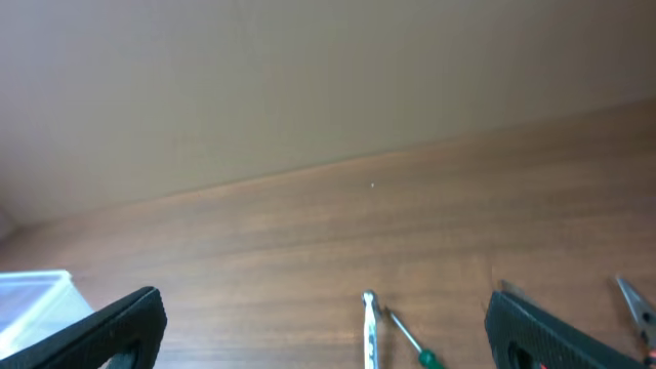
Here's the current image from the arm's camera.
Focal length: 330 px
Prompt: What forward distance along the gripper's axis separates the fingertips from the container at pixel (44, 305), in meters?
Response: 0.205 meters

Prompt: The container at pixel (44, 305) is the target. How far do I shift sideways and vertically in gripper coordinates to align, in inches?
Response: 12.5 inches to the left / 8.2 inches down

